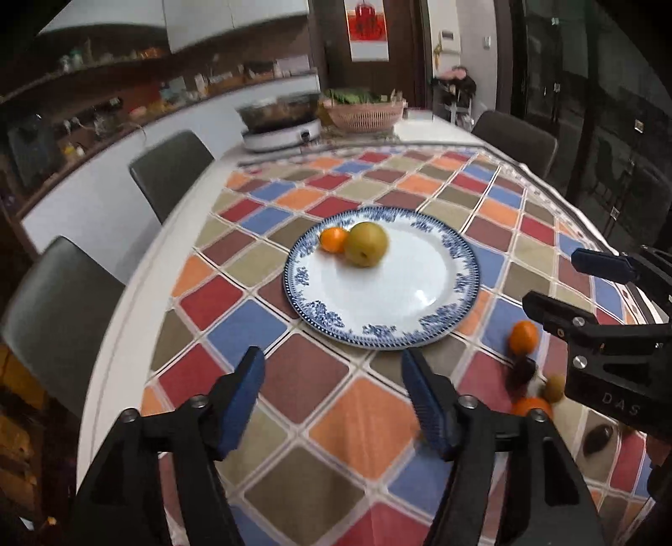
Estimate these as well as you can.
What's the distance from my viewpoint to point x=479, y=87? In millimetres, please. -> 1322 millimetres
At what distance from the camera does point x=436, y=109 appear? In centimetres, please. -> 173.5 centimetres
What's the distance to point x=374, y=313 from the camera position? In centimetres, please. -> 24.2 centimetres
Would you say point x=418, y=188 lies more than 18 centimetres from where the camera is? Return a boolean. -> true
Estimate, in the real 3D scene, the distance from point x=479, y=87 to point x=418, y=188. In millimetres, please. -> 1929 millimetres
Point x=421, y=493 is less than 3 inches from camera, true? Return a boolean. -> false
